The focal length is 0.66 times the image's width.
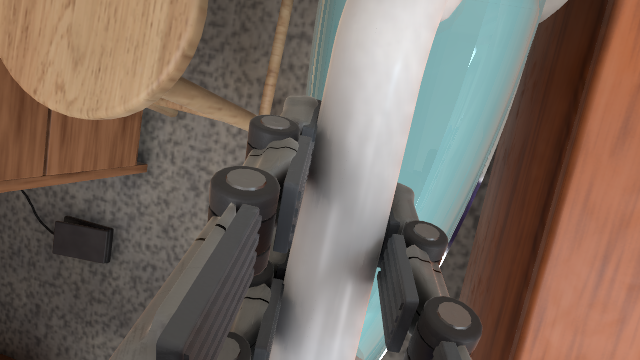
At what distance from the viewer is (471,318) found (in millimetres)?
106

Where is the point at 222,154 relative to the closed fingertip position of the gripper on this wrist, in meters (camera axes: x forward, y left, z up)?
(0.792, 0.224, 0.072)

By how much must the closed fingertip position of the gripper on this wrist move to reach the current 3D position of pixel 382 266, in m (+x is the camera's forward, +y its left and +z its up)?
(-0.016, -0.013, -0.013)

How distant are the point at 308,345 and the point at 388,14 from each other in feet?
0.341

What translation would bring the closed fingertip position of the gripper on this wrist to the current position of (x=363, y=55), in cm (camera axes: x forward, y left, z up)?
(-3.5, -0.5, 5.0)

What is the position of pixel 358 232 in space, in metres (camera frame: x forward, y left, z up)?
(0.129, -0.012, -0.016)

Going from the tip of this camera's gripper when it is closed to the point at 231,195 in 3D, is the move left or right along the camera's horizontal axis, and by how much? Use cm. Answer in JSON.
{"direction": "left", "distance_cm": 2.5}

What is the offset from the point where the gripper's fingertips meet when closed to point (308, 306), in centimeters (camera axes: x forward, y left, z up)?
(-1.8, 1.1, -2.5)

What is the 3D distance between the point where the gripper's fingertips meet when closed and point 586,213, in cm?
24.7

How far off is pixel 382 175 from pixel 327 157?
0.017m

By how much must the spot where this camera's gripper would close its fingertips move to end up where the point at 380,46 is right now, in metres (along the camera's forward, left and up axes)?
(-0.036, -0.010, 0.052)

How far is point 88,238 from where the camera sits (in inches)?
40.23

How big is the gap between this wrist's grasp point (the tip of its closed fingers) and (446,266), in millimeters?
755

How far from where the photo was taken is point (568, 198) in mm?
315

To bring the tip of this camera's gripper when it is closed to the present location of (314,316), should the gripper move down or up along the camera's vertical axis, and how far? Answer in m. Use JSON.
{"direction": "down", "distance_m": 0.028}

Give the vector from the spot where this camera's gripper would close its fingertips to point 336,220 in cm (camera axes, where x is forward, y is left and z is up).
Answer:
(-2.5, 0.2, 0.3)

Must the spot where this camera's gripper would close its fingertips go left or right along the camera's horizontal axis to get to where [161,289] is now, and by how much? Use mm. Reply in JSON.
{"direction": "left", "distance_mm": 32}

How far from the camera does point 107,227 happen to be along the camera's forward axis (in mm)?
1034

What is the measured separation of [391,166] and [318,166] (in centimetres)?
2.2

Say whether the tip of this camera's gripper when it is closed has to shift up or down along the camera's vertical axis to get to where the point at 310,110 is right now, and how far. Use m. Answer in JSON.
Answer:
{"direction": "up", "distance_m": 0.038}
